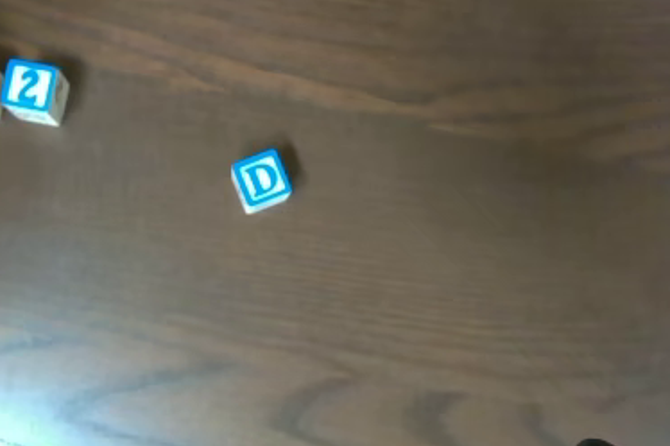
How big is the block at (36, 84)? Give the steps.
True size ~ 3.6 cm
Endpoints: (29, 121), (41, 63)
Apparent size = sqrt((41 - 29)**2 + (121 - 63)**2) = 59 px
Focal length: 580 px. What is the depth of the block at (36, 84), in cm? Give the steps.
Depth = focal length * true size / apparent size = 580 * 3.6 / 59 = 35.4 cm
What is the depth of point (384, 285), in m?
0.40
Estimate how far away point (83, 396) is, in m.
0.38
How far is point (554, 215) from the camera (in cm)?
41.1
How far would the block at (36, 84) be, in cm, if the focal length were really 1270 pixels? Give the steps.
Depth = focal length * true size / apparent size = 1270 * 3.6 / 59 = 77.5 cm
